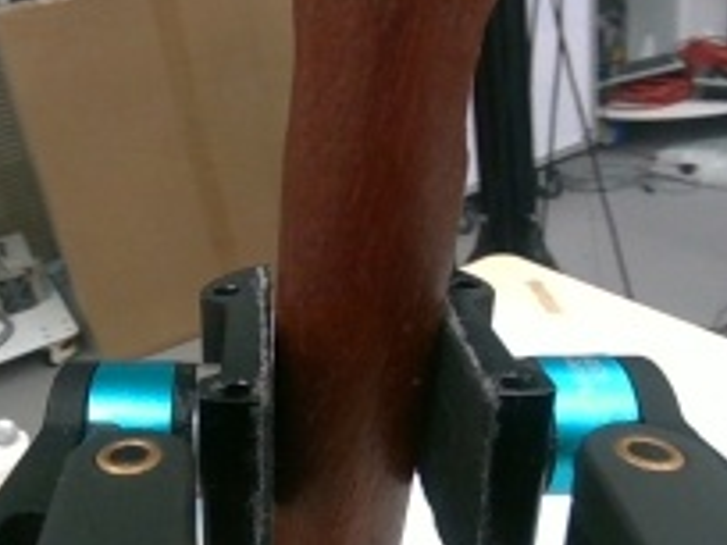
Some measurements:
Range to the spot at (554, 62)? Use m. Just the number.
2.45
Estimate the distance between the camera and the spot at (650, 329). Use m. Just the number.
0.60
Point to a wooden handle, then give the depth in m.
(379, 233), 0.08 m
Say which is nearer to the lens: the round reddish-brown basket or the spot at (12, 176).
Not in frame.
